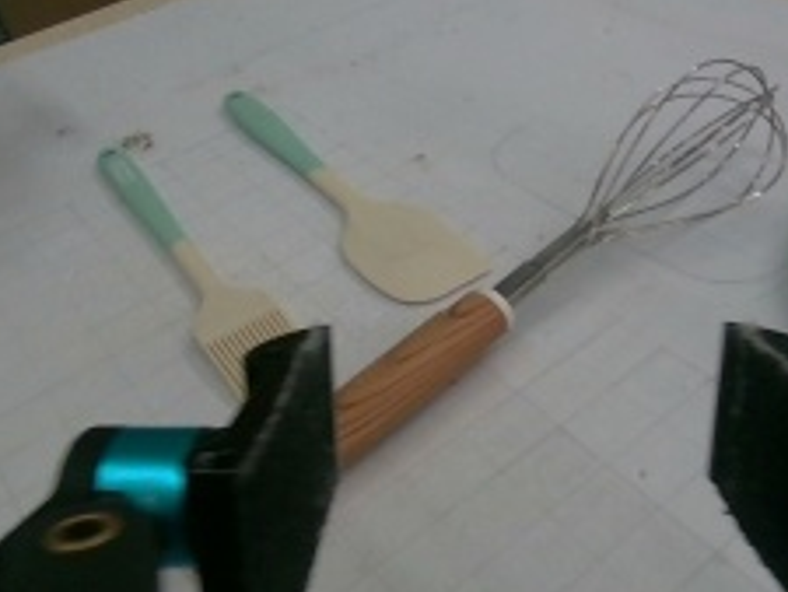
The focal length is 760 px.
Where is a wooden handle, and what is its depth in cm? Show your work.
Pixel: (408, 376)
Endpoints: (395, 348), (435, 397)
Size in the image = √((435 - 395)² + (397 - 348)²) = 63 px
Real size ≈ 1.9 cm
Distance = focal length × real size / size in the image = 760 × 1.9 / 63 = 22.9 cm
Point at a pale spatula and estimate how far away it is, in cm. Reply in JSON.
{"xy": [239, 317], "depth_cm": 27.7}
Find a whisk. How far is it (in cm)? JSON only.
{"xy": [698, 155], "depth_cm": 32.7}
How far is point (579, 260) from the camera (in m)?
0.289
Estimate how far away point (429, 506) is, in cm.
22.1
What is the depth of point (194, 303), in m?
0.298
